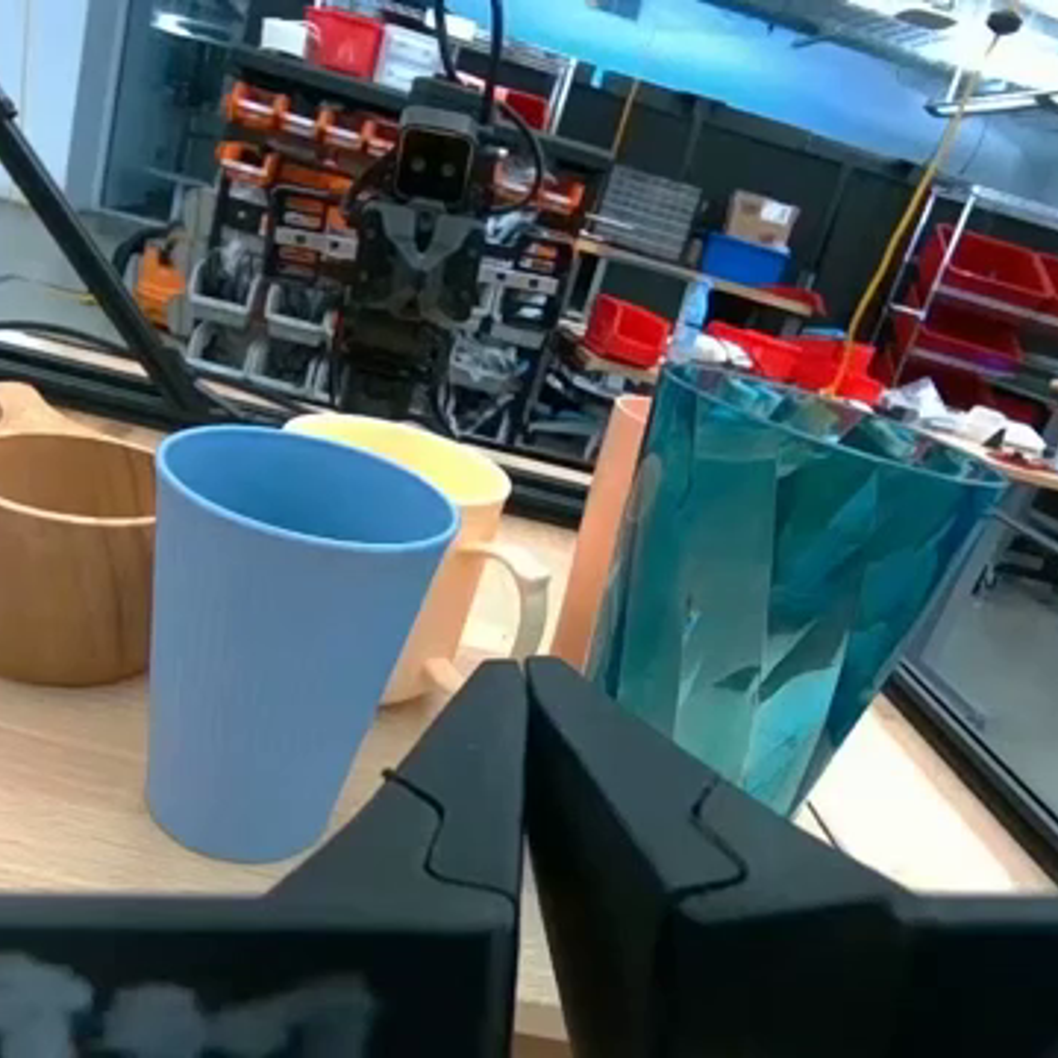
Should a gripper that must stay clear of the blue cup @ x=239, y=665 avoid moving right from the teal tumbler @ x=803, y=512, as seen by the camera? No.
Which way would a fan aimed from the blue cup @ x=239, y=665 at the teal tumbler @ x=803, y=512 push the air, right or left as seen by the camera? Right.
